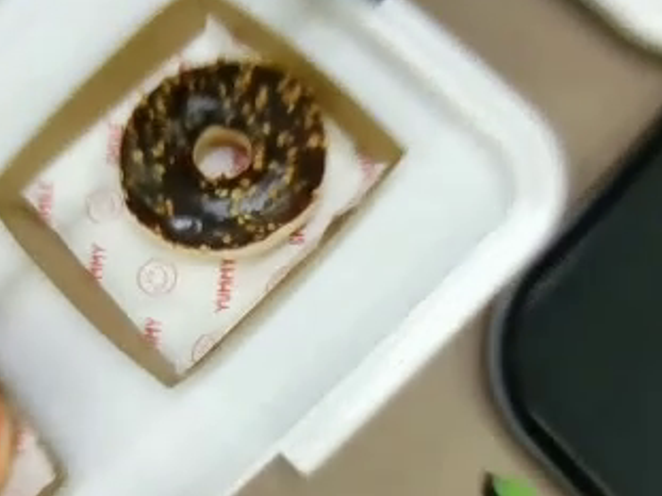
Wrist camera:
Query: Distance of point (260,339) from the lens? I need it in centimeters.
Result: 33.8 centimeters.
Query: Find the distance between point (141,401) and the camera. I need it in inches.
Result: I'd estimate 13.1 inches.
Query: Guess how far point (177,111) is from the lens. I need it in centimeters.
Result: 33.2 centimeters or so.
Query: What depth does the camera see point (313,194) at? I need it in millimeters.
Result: I'd say 326 millimeters.
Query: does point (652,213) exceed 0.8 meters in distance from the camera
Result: no
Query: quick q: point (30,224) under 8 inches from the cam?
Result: no
